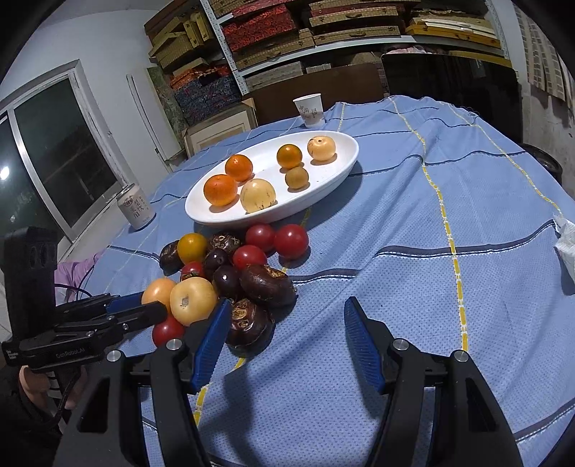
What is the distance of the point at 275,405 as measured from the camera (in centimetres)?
10.9

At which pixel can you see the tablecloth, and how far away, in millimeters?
(413, 223), 172 millimeters

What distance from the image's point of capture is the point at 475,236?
0.138 m

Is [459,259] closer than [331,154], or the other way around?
[459,259]

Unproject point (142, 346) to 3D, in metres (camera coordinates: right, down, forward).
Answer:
(-0.147, 0.102, 0.170)

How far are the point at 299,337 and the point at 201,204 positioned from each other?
24.6 cm

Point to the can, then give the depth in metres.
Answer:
(137, 212), 0.377 metres

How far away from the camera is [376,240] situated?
0.175 meters

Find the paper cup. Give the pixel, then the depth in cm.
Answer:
(310,110), 47.1 cm

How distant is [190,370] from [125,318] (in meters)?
0.106

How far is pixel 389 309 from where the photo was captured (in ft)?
0.433

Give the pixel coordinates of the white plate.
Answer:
[345, 162]

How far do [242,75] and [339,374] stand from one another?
63.85 inches

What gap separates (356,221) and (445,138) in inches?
10.07

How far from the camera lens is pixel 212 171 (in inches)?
14.15

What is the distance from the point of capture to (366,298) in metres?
0.143

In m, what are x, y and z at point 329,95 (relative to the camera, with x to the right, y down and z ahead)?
(0.242, -0.903, 1.103)

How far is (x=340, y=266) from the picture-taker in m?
0.168

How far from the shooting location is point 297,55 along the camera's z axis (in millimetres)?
978

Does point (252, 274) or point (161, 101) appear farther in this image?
point (161, 101)

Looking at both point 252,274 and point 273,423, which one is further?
point 252,274

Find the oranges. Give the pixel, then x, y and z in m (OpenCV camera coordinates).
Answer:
[220, 189], at (-0.090, -0.072, 0.274)

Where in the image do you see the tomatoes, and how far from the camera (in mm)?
[291, 241], 183 mm
